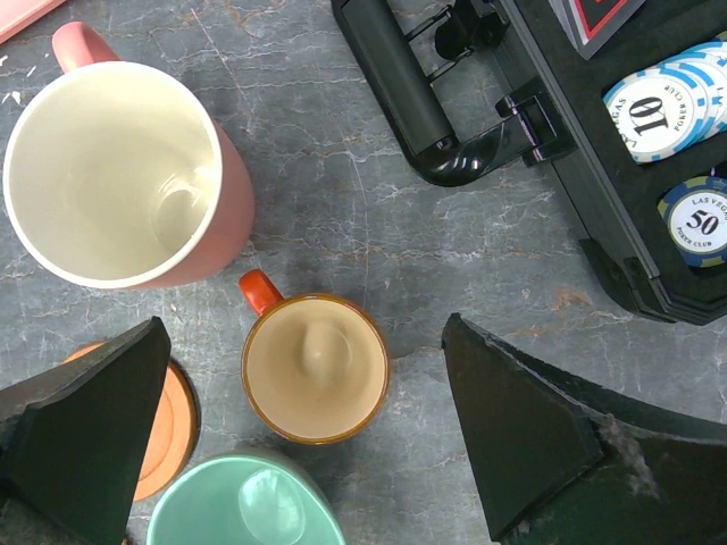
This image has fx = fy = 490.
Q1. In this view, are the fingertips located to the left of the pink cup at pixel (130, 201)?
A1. No.

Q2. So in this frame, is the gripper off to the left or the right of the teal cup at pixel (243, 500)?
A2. Right.

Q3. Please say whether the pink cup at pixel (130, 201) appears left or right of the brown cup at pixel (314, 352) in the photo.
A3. Left.

